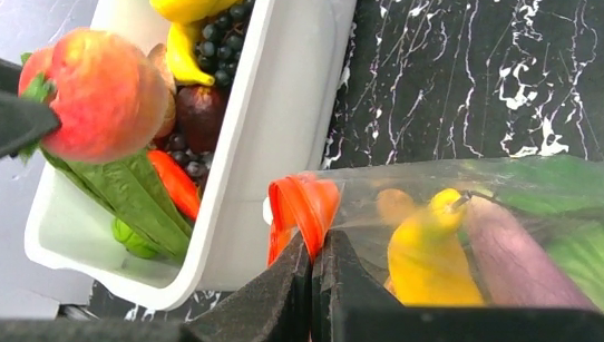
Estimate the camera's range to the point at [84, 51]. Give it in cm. 25.1cm
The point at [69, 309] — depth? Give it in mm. 751mm
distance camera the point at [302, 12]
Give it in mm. 438mm
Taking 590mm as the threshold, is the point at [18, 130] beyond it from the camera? no
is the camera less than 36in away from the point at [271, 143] yes
